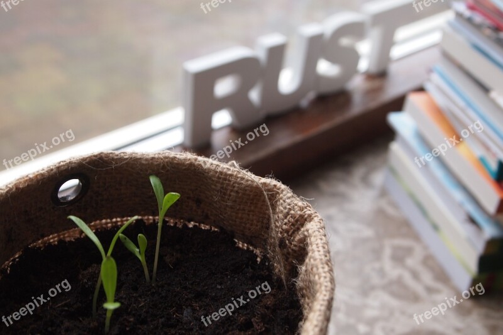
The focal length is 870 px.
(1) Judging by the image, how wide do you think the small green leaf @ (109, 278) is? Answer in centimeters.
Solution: 0.6 centimetres
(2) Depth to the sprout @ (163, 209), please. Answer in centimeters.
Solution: Maybe 40.9 centimetres.
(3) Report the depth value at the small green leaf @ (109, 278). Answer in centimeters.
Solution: About 37.0 centimetres from the camera.
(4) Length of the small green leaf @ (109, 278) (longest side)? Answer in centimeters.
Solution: It's 2.0 centimetres long.
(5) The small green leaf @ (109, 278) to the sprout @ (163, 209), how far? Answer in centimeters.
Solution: roughly 5.1 centimetres
